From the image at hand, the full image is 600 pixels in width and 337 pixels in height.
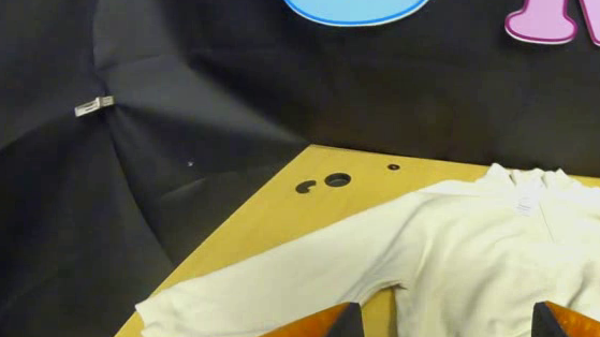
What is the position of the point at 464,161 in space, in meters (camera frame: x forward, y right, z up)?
(0.646, 0.336, 0.016)

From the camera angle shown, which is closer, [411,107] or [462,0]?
[462,0]

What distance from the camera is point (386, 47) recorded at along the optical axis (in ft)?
1.800

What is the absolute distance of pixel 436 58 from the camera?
0.517 m

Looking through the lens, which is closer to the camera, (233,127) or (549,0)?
(549,0)

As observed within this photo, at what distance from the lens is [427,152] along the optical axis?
0.671m

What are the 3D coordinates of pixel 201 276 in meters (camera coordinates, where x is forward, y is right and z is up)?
(0.514, -0.173, -0.185)

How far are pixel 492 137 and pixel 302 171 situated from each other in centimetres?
41.5

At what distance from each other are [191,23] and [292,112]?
1.140 feet

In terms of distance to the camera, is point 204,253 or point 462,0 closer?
point 462,0

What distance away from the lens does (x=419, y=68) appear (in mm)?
547

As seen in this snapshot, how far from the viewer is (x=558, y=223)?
1.476 feet

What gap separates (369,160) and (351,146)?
0.055 meters

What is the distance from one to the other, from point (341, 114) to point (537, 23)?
1.404 ft

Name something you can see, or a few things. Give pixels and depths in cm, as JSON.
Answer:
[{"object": "cream long-sleeved garment", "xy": [507, 268], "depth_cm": 39.7}]

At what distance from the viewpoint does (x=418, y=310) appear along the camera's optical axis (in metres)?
0.372

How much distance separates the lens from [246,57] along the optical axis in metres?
0.703

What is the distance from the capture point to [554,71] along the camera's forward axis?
421 mm
